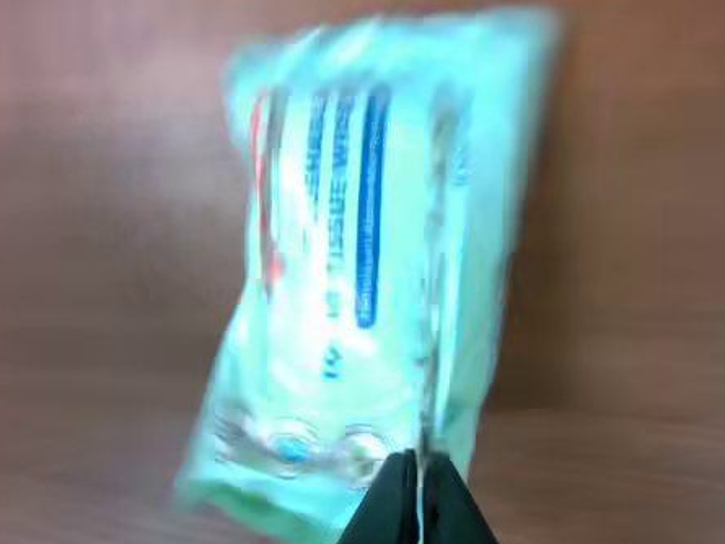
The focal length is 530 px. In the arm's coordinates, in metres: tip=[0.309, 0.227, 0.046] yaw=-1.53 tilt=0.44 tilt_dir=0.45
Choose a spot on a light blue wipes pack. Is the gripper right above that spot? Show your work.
Light blue wipes pack: pixel (385, 106)
Where the gripper would land: (455, 401)
Offset right in the image ~ -0.012 m
Offset up in the image ~ 0.073 m
Image right, in the arm's axes = (cos(yaw), sin(yaw)) = (cos(-1.53), sin(-1.53)) = (0.041, -0.999)
Image up, in the arm's axes = (-sin(yaw), cos(yaw)) = (0.999, 0.041)
Move = offset right * image right + offset up * image up = -0.012 * (0.041, -0.999) + 0.073 * (0.999, 0.041) = (0.072, 0.015) m
Target = tip + move = (0.309, 0.227) + (0.072, 0.015) = (0.381, 0.242) m
Distance to move = sqrt(0.072**2 + 0.015**2) = 0.074 m
Lined up (within 0.02 m)? 0.074 >= 0.02, so no
